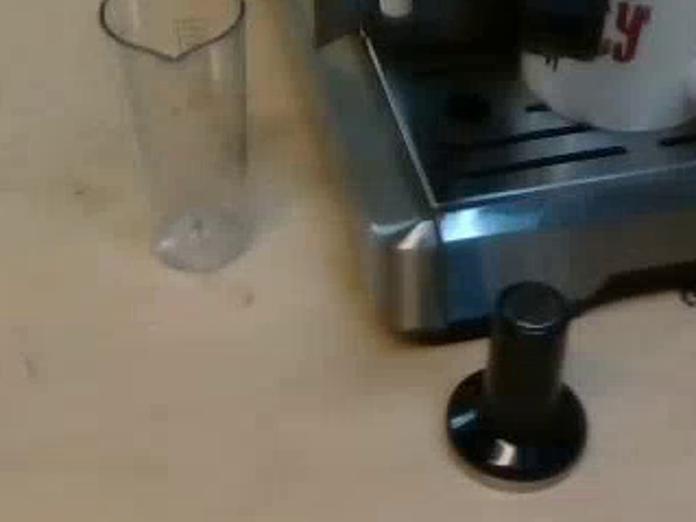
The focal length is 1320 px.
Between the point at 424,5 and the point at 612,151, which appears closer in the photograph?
the point at 612,151

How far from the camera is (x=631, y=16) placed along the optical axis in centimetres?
46.9

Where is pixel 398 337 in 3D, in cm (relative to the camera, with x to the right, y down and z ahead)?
(1.9, 2.9, 50.6)

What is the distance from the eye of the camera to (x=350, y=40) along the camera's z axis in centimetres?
55.2

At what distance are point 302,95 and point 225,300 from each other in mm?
121

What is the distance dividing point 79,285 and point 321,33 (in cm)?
14.3

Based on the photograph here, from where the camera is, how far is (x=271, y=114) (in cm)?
60.2

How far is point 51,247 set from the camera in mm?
542

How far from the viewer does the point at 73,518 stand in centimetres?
44.7

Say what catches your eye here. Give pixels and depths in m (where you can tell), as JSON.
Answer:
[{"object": "espresso machine", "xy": [415, 236], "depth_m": 0.471}, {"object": "black-knobbed tamper", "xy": [520, 416], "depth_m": 0.444}, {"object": "measuring glass", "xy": [180, 116]}]

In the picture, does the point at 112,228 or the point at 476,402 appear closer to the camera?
the point at 476,402

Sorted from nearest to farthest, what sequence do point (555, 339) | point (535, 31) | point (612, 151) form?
point (535, 31), point (555, 339), point (612, 151)

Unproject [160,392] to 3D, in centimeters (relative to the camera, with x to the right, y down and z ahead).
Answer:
(-7.0, 4.9, 48.7)

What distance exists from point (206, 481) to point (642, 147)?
0.664 ft

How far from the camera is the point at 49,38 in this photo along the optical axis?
0.644m

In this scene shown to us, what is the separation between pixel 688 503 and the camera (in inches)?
17.82

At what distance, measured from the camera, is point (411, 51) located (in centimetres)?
54.3

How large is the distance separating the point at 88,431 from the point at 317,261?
4.71 inches
